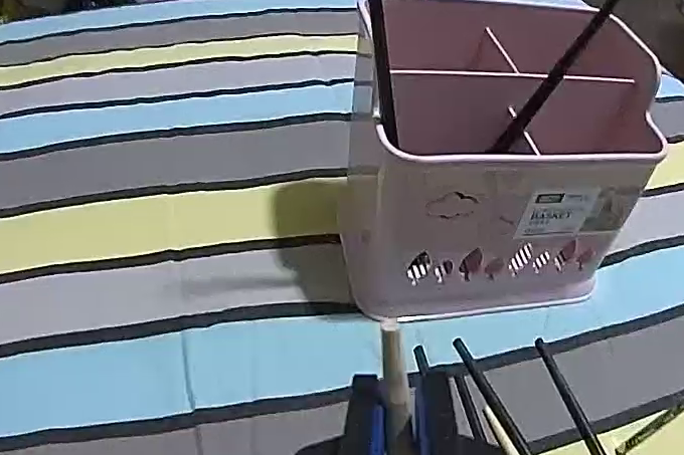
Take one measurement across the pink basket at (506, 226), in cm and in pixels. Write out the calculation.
Real span ≈ 16.9 cm
Edges: (492, 310), (519, 1)
Apparent span = sqrt((519 - 492)^2 + (310 - 1)^2) = 310 px
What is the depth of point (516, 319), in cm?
33.6
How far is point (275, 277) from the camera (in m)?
0.331
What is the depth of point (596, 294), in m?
0.356
